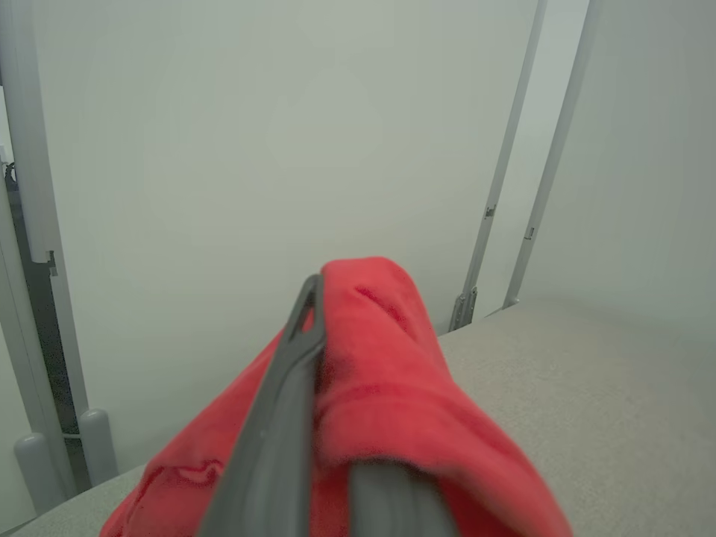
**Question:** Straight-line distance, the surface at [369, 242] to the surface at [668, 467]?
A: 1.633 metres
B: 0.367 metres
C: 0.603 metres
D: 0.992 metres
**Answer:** C: 0.603 metres

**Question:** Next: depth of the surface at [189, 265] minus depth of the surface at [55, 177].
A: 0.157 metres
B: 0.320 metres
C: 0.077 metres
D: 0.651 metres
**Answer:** A: 0.157 metres

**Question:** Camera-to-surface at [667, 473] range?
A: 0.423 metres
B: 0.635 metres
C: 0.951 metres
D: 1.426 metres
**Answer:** A: 0.423 metres

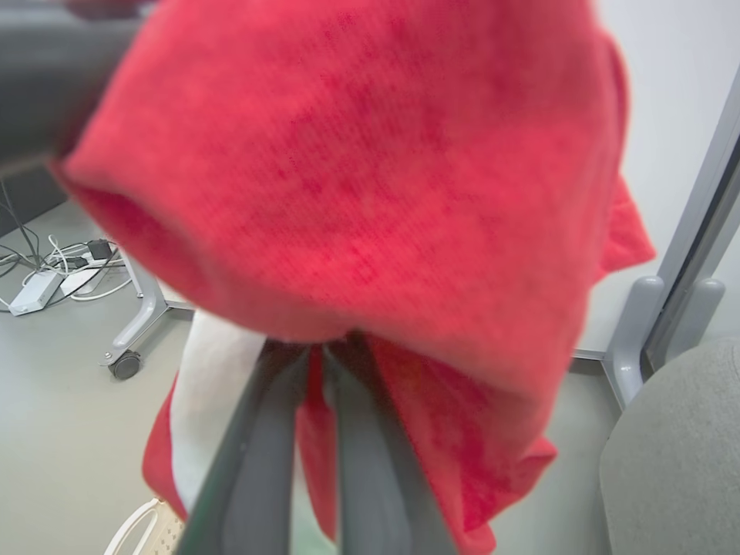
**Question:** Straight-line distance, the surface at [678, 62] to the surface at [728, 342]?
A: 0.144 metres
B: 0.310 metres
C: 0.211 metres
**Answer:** B: 0.310 metres

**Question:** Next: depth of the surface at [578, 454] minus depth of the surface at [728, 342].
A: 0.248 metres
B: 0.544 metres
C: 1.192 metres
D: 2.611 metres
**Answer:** A: 0.248 metres

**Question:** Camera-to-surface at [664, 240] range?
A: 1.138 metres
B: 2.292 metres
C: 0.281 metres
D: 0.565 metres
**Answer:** D: 0.565 metres

